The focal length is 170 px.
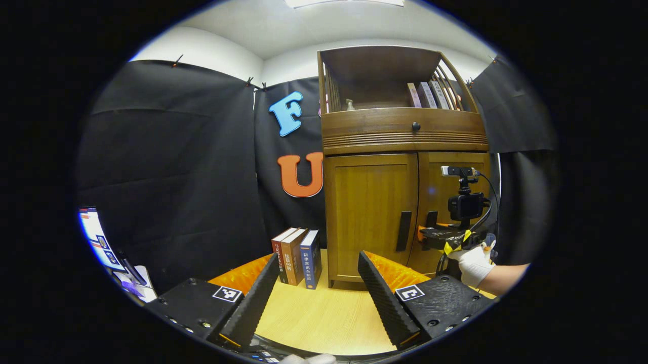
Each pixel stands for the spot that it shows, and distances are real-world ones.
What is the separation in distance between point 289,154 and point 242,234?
651mm

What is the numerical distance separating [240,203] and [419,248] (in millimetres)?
951

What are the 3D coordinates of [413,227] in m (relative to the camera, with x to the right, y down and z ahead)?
(0.275, 0.146, 0.412)

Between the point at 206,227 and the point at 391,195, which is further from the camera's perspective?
the point at 206,227

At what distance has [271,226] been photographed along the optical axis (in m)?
1.076

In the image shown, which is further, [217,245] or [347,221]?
[217,245]

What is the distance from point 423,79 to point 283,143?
0.971m

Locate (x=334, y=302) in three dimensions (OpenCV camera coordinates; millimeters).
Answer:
(50, 504, 452)

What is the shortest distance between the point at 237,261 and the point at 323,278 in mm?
567

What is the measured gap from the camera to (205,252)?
0.639m

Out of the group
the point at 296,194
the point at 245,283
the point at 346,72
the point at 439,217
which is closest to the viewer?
the point at 245,283

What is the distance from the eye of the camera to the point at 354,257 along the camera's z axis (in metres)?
0.488

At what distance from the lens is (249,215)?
947 mm

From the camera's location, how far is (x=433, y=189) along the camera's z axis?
0.385 m

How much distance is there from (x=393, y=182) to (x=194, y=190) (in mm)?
877

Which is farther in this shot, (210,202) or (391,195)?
(210,202)

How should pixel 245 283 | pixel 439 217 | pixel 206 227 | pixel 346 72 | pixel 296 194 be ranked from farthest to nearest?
1. pixel 296 194
2. pixel 206 227
3. pixel 346 72
4. pixel 439 217
5. pixel 245 283

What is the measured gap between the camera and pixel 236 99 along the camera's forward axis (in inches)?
32.92

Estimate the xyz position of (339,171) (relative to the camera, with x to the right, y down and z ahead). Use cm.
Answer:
(5.2, -4.3, 46.5)

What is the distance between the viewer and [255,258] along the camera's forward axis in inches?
36.98

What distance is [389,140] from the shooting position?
40.8 centimetres

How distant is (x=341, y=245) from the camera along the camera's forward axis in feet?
1.633

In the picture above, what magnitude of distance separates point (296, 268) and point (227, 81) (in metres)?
1.294
